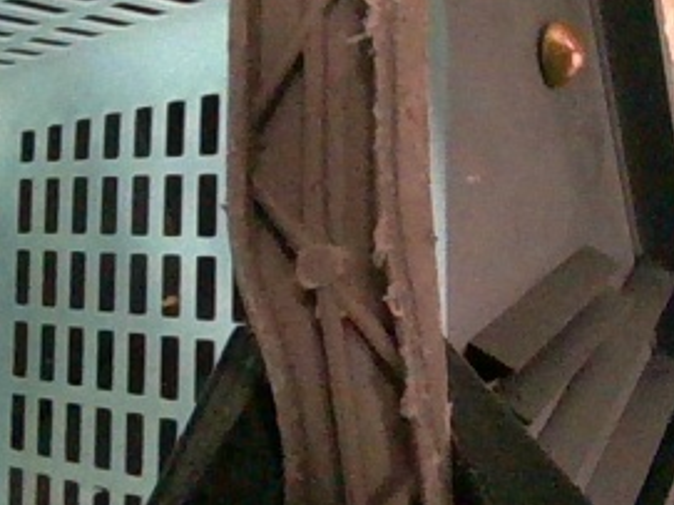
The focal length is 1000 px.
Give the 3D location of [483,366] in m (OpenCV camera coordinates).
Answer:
(0.132, 0.102, 0.944)

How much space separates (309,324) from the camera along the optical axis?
0.078 metres

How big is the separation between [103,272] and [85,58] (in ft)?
0.260

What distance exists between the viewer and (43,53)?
0.359m

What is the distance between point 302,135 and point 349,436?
0.076 feet

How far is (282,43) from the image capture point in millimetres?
79

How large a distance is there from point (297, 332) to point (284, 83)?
0.020 m

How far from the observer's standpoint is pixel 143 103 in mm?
341

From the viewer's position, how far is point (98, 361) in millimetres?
366

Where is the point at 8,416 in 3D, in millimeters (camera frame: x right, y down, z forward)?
(-131, 65, 392)

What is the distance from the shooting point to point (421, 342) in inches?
3.02

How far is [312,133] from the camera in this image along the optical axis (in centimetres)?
7.8

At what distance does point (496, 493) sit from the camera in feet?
0.237

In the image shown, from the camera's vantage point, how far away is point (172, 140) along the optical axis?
0.335 metres

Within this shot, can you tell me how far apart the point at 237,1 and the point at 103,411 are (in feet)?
1.007

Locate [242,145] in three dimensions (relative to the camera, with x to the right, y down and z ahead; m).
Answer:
(-0.008, -0.009, 0.080)
